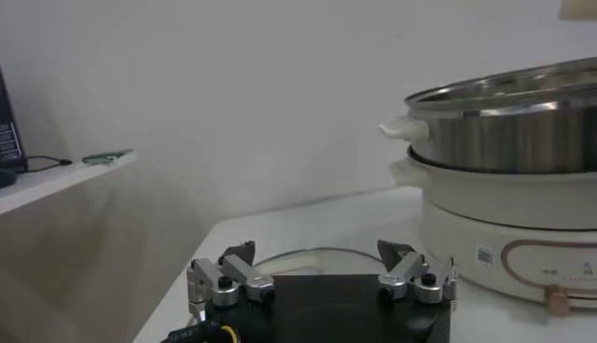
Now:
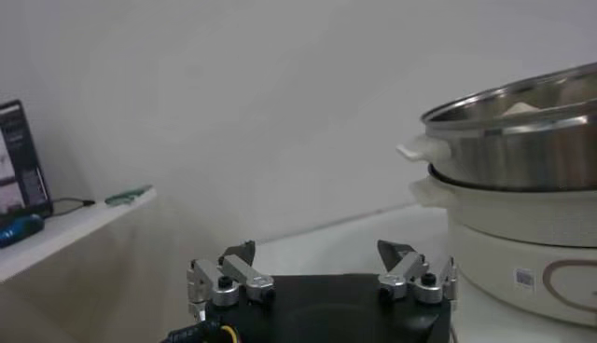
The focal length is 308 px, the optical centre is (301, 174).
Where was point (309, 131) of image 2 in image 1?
[296, 107]
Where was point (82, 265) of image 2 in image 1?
[56, 225]
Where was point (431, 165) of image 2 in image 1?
[410, 146]
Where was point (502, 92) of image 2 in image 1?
[485, 83]
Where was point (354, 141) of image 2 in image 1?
[340, 120]
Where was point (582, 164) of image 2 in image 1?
[548, 149]
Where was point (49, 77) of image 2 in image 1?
[25, 26]
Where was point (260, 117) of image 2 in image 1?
[248, 89]
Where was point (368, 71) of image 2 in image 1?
[360, 50]
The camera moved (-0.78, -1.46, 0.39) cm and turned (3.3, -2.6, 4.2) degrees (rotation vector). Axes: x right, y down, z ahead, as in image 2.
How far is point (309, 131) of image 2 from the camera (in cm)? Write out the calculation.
In image 1: (296, 107)
Lens distortion: small
With the camera's turn undone = (296, 107) rotated by (-3.3, 2.6, -4.2) degrees = (306, 125)
Disparity in y = 125 - 131 = -6 px, too small to triangulate
Estimated depth ≈ 67.9 cm
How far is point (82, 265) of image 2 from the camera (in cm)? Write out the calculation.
In image 1: (56, 225)
Lens distortion: small
With the camera's turn undone = (56, 225) rotated by (-3.3, 2.6, -4.2) degrees = (80, 258)
Disparity in y = 258 - 265 = -7 px, too small to triangulate
Estimated depth ≈ 77.5 cm
